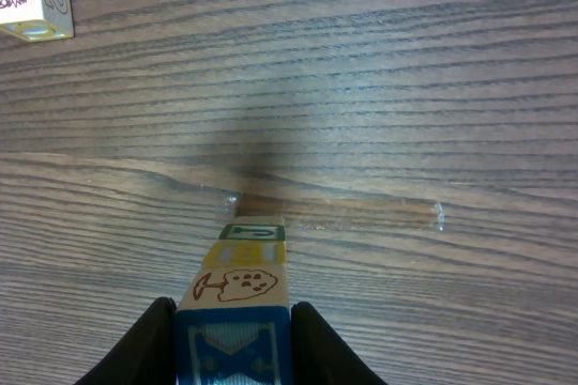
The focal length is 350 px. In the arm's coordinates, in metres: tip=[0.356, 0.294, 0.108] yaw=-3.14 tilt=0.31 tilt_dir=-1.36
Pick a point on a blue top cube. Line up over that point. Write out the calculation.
Blue top cube: at (232, 356)
Going straight down, the gripper lands at: (244, 318)
Gap right in the picture ≈ -0.001 m
Gap up in the picture ≈ 0.001 m
Picture right, in the arm's axes = (cos(yaw), sin(yaw)) = (cos(-3.14), sin(-3.14)) = (-1.000, -0.002)
Picture up, in the arm's axes = (-sin(yaw), cos(yaw)) = (0.002, -1.000)
Move = gap right · picture right + gap up · picture up = -0.001 · (-1.000, -0.002) + 0.001 · (0.002, -1.000) = (0.001, -0.001) m
New position = tip + move = (0.356, 0.294) + (0.001, -0.001) = (0.357, 0.293) m
Distance to move = √(0.001² + (-0.001)²) = 0.001 m
Lined up to begin with (within 0.02 m)? 0.001 < 0.02, so yes
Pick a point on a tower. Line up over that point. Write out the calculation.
Tower: at (240, 282)
Going straight down, the gripper lands at: (244, 318)
Gap right in the picture ≈ -0.001 m
Gap up in the picture ≈ 0.011 m
Picture right, in the arm's axes = (cos(yaw), sin(yaw)) = (cos(-3.14), sin(-3.14)) = (-1.000, -0.002)
Picture up, in the arm's axes = (-sin(yaw), cos(yaw)) = (0.002, -1.000)
Move = gap right · picture right + gap up · picture up = -0.001 · (-1.000, -0.002) + 0.011 · (0.002, -1.000) = (0.001, -0.011) m
New position = tip + move = (0.356, 0.294) + (0.001, -0.011) = (0.357, 0.283) m
Distance to move = √(0.001² + (-0.011)²) = 0.011 m
Lined up to begin with (within 0.02 m)? 0.011 < 0.02, so yes
